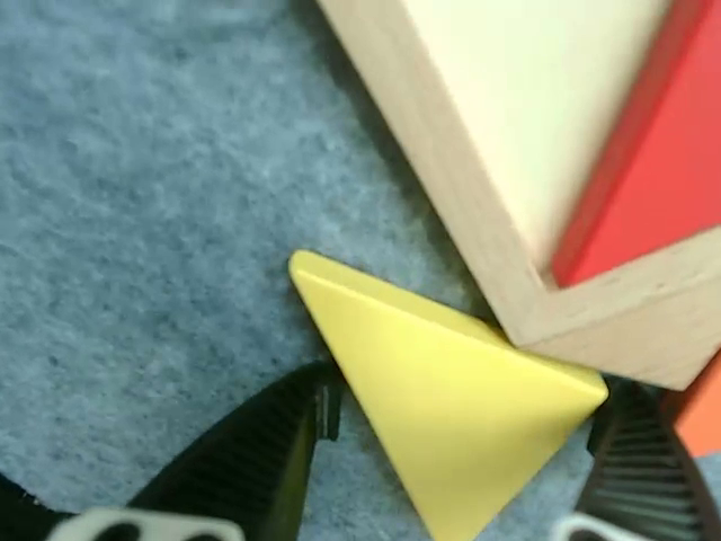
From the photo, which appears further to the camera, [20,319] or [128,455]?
[128,455]

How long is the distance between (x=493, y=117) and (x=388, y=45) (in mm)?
21

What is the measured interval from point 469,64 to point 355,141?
0.022 m

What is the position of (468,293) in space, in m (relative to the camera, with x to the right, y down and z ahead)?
(0.019, 0.005, 0.101)

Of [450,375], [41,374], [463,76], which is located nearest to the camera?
[463,76]

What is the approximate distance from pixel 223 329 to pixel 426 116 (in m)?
0.065

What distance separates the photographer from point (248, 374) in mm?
118

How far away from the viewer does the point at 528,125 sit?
0.262 feet

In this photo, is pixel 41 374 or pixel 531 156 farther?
pixel 41 374

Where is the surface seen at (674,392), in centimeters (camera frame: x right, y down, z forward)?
(6.0, 2.4, 10.1)

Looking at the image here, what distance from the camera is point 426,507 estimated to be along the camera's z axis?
0.401 feet

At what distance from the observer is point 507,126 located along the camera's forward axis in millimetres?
80

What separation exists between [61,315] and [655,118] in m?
0.120

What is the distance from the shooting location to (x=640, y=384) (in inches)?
4.09

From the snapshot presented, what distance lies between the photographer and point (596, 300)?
0.291ft

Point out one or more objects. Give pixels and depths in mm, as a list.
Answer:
- tray [439,192]: 80 mm
- yellow triangle [451,407]: 104 mm

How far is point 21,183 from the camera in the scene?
0.313 feet

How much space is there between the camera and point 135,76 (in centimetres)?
8.3
